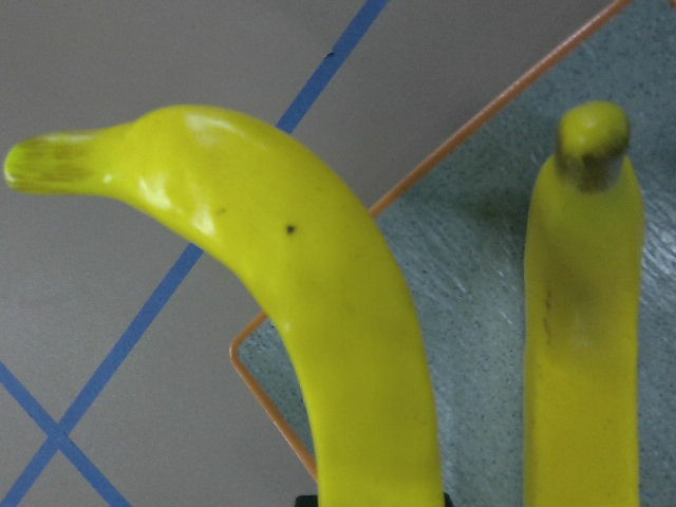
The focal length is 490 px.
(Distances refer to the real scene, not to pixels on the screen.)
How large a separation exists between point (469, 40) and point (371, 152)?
0.238ft

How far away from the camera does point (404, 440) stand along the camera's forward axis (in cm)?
11.3

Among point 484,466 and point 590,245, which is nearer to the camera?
point 590,245

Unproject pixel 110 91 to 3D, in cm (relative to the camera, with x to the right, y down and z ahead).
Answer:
(-13.6, -9.8, 29.3)

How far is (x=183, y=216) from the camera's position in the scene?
126 mm

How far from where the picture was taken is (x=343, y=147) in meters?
0.26

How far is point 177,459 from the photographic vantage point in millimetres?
271

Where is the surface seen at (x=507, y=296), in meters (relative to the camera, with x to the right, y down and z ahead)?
(0.067, 0.016, 0.193)

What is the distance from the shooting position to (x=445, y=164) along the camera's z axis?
0.18m

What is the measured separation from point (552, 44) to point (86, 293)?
286 mm

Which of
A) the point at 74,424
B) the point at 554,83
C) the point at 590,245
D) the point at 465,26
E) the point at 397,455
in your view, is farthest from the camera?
the point at 74,424

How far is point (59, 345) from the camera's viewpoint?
294 mm

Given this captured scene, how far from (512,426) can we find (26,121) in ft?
1.07

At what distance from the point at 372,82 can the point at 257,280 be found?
16.8 centimetres

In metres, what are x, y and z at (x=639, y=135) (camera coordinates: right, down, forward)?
(0.110, -0.044, 0.178)

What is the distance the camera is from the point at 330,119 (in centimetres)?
25.8

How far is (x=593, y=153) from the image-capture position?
0.430ft

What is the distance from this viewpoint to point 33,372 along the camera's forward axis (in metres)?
0.30

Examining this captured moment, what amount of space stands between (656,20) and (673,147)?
44mm

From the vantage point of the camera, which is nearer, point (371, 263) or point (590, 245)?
point (371, 263)

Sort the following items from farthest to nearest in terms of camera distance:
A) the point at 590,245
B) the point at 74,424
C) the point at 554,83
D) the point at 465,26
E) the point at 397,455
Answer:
the point at 74,424, the point at 465,26, the point at 554,83, the point at 590,245, the point at 397,455

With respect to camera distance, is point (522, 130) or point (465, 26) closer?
point (522, 130)

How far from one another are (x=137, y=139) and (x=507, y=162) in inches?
5.13
